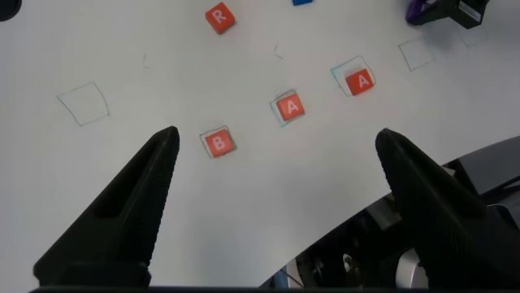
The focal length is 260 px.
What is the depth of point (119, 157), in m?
0.349
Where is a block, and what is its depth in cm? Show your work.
Location: (360, 82)
Endpoints: (355, 73), (364, 91)
Span in the image = √((364 − 355)² + (91 − 73)²) = 20 px
Physical span ≈ 2.9 cm
Depth = focal length × physical span / span in the image = 260 × 2.9 / 20 = 37.7 cm
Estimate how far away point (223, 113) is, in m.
0.370
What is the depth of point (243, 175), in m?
0.370
